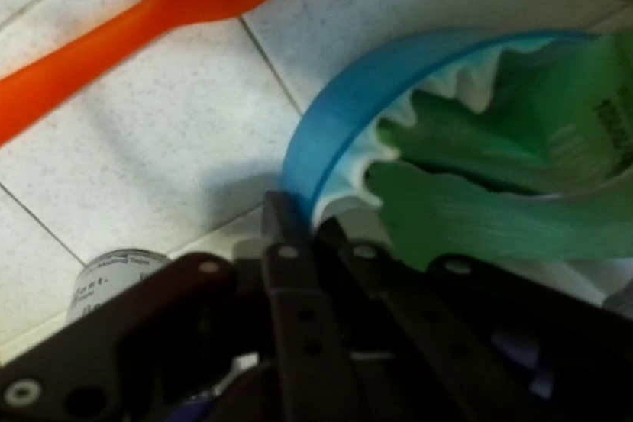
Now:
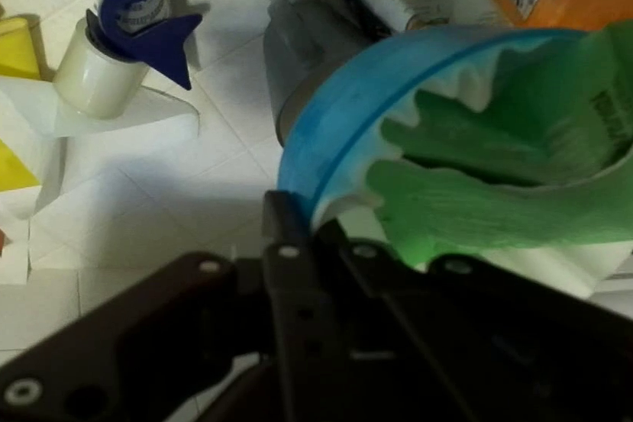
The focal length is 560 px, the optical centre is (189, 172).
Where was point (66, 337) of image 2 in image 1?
on the gripper
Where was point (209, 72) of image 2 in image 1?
hidden
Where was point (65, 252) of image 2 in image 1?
out of view
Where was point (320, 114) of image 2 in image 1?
moved
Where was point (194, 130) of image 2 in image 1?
out of view
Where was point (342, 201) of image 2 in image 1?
moved
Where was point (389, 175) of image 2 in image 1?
moved
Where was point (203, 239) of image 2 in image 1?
out of view
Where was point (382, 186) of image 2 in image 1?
moved
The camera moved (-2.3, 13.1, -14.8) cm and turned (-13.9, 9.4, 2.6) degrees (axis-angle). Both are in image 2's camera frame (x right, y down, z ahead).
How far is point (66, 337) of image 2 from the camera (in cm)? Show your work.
Match in image 1: it moves with the camera, so can't triangulate
Depth ≈ 9.8 cm
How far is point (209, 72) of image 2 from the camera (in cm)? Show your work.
Match in image 1: hidden, so can't triangulate
Depth ≈ 46.3 cm
